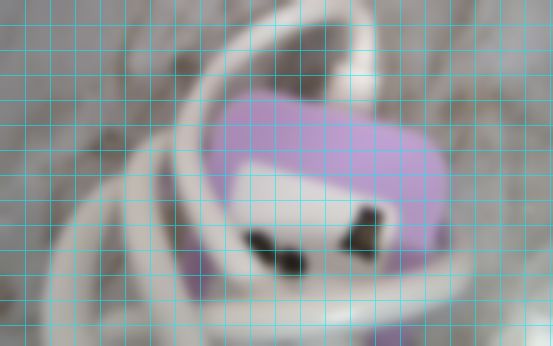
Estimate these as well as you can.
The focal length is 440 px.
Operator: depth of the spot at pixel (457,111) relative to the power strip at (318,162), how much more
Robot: 3.7 cm
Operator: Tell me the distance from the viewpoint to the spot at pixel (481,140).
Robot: 12.5 cm
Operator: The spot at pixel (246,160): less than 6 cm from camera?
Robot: no
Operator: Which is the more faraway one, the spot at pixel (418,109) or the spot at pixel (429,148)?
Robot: the spot at pixel (418,109)
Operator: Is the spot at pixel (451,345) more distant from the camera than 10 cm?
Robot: yes
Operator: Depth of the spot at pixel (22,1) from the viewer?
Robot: 15.0 cm
